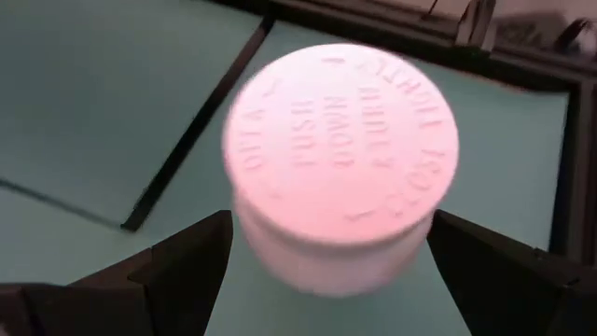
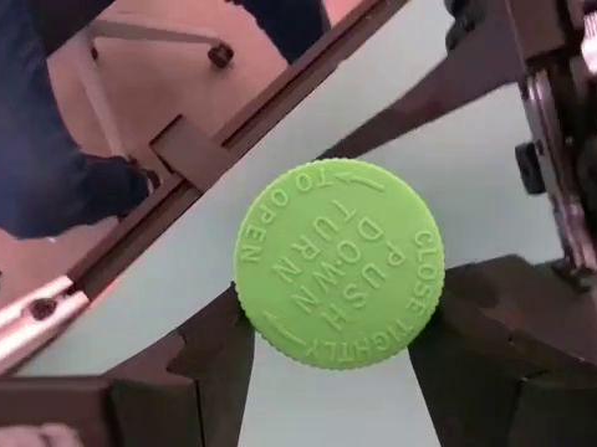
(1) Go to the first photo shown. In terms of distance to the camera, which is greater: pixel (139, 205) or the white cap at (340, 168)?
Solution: Pixel (139, 205).
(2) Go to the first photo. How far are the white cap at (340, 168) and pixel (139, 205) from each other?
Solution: About 7.0in.
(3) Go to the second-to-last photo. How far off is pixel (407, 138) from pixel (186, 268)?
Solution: About 2.4in.
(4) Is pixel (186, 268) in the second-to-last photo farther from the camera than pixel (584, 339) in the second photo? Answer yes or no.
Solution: No.
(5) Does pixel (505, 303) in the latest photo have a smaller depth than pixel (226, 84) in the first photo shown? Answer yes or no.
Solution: Yes.
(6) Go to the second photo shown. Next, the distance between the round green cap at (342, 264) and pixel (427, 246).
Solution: About 0.7in.
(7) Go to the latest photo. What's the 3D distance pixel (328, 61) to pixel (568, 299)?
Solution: About 6.6in.
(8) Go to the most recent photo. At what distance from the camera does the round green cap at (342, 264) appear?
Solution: About 3.2in.
